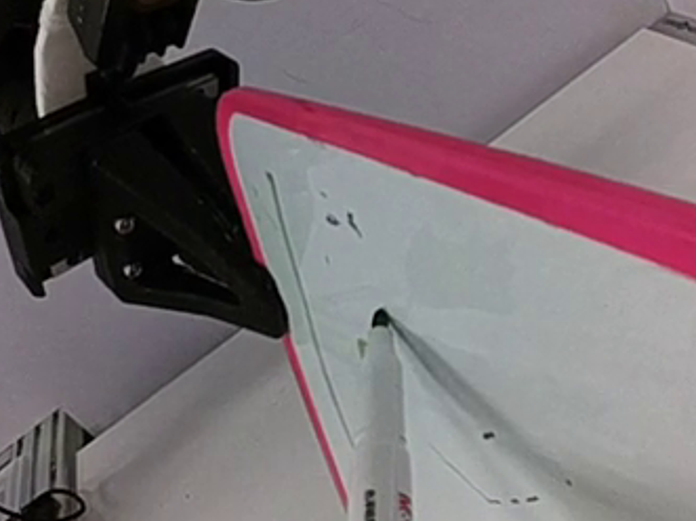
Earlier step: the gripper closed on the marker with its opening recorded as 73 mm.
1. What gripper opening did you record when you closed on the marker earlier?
The recorded gripper opening was 73 mm.
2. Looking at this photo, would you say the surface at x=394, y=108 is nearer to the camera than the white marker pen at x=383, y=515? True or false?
False
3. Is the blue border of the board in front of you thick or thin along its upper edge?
The board's border is pink rather than blue, and it looks fairly thick along the upper edge.
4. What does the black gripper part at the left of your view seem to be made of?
It seems to be made of black plastic, with small metal screws in it.
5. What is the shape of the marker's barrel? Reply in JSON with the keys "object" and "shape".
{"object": "marker barrel", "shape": "cylindrical"}
